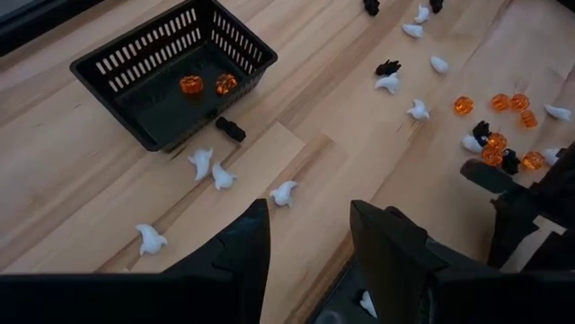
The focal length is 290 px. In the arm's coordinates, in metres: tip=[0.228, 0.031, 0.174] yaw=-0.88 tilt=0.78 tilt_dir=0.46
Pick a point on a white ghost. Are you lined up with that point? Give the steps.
White ghost: at (154, 241)
Where the gripper would land if lowered straight down: (258, 260)
Gap right in the picture ≈ -0.095 m
Gap up in the picture ≈ 0.014 m
Picture right, in the arm's axes = (cos(yaw), sin(yaw)) = (cos(-0.88), sin(-0.88)) = (0.637, -0.771)
Picture up, in the arm's axes = (-sin(yaw), cos(yaw)) = (0.771, 0.637)
Move = gap right * picture right + gap up * picture up = -0.095 * (0.637, -0.771) + 0.014 * (0.771, 0.637) = (-0.050, 0.082) m
Goal = tip + move = (0.228, 0.031) + (-0.050, 0.082) = (0.178, 0.113) m
Distance to move = sqrt((-0.050)^2 + 0.082^2) = 0.096 m
Lined up (within 0.02 m)? 0.096 >= 0.02, so no
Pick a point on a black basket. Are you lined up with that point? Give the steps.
Black basket: at (194, 41)
Where the gripper would land if lowered straight down: (258, 260)
Gap right in the picture ≈ -0.086 m
Gap up in the picture ≈ 0.238 m
Picture right, in the arm's axes = (cos(yaw), sin(yaw)) = (cos(-0.88), sin(-0.88)) = (0.637, -0.771)
Picture up, in the arm's axes = (-sin(yaw), cos(yaw)) = (0.771, 0.637)
Move = gap right * picture right + gap up * picture up = -0.086 * (0.637, -0.771) + 0.238 * (0.771, 0.637) = (0.129, 0.218) m
Goal = tip + move = (0.228, 0.031) + (0.129, 0.218) = (0.357, 0.249) m
Distance to move = sqrt(0.129^2 + 0.218^2) = 0.253 m
Lined up (within 0.02 m)? 0.253 >= 0.02, so no
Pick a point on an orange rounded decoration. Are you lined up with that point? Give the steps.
Orange rounded decoration: at (464, 103)
Where the gripper would land if lowered straight down: (258, 260)
Gap right in the picture ≈ 0.262 m
Gap up in the picture ≈ 0.200 m
Picture right, in the arm's axes = (cos(yaw), sin(yaw)) = (cos(-0.88), sin(-0.88)) = (0.637, -0.771)
Picture up, in the arm's axes = (-sin(yaw), cos(yaw)) = (0.771, 0.637)
Move = gap right * picture right + gap up * picture up = 0.262 * (0.637, -0.771) + 0.200 * (0.771, 0.637) = (0.321, -0.075) m
Goal = tip + move = (0.228, 0.031) + (0.321, -0.075) = (0.549, -0.044) m
Distance to move = sqrt(0.321^2 + (-0.075)^2) = 0.330 m
Lined up (within 0.02 m)? 0.330 >= 0.02, so no
